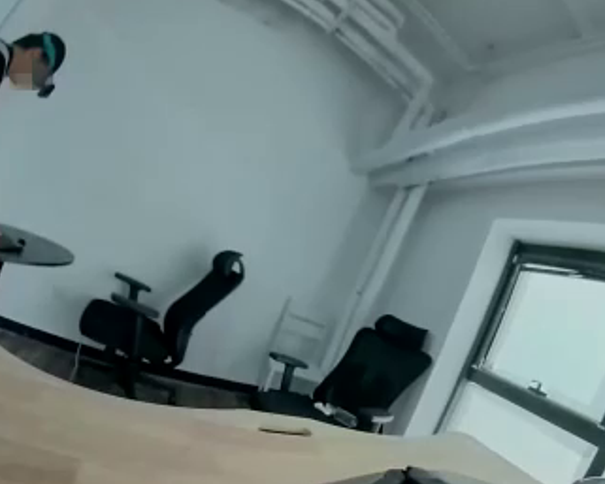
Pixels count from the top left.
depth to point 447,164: 1.6 meters
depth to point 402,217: 2.0 meters
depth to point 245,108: 2.1 meters
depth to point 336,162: 2.4 meters
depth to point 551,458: 0.7 meters
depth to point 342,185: 2.4 meters
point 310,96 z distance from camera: 2.3 meters
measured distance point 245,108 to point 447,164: 1.4 meters
